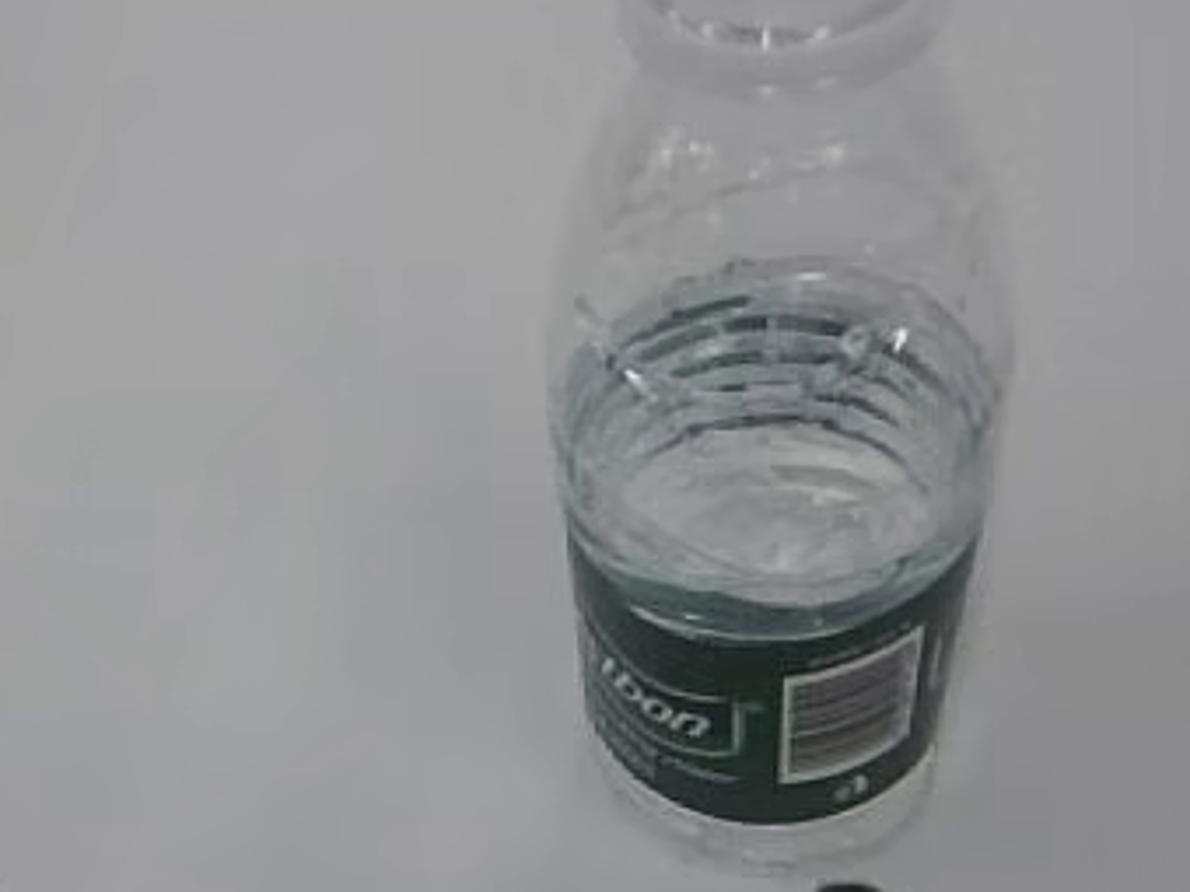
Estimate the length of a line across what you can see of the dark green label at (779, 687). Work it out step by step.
Actual size ≈ 5.2 cm
Endpoints: (587, 684), (944, 690)
Size in pixels = √((944 - 587)² + (690 - 684)²) = 357 px
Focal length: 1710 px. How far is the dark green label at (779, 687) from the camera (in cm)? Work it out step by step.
Distance from the camera = focal length × actual size / size in pixels = 1710 × 5.2 / 357 = 24.9 cm
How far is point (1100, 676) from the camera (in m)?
0.30
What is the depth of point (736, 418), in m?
0.21
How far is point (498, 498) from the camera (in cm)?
34.7
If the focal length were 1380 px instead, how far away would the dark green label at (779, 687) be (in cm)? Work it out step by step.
Distance from the camera = focal length × actual size / size in pixels = 1380 × 5.2 / 357 = 20.1 cm
